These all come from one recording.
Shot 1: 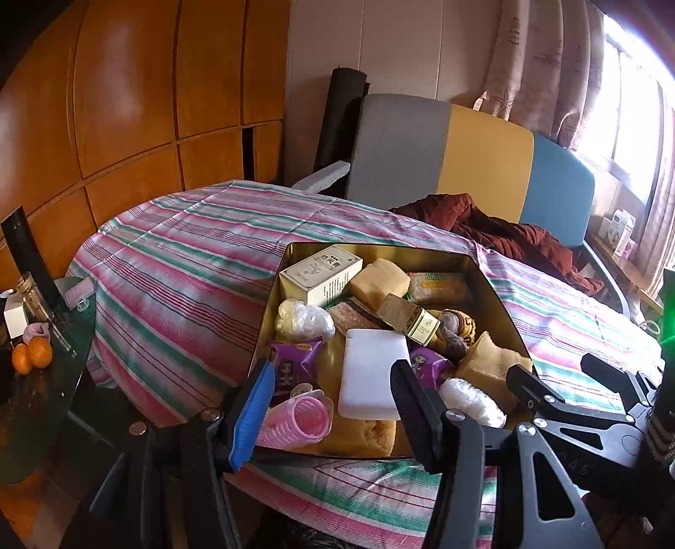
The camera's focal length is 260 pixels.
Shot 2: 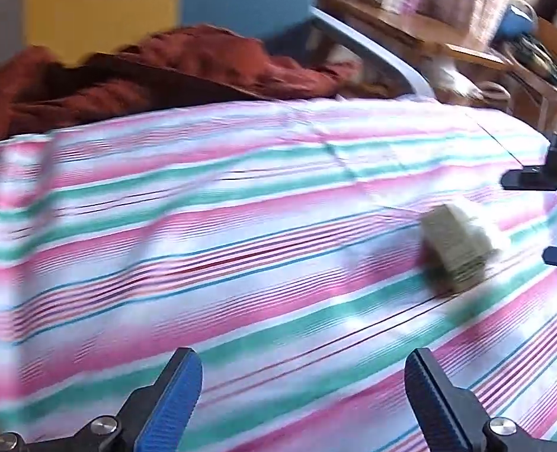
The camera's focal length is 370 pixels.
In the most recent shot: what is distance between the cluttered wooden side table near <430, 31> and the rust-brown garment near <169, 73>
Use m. 0.902
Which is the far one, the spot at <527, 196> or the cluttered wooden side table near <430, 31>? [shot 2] cluttered wooden side table near <430, 31>
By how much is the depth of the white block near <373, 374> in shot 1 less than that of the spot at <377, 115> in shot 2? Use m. 0.288
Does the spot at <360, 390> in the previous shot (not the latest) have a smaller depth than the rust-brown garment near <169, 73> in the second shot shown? Yes.
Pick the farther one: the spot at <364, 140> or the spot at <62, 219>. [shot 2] spot at <364, 140>
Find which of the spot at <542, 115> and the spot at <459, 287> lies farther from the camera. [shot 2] spot at <542, 115>
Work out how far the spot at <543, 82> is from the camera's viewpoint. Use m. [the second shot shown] 1.280
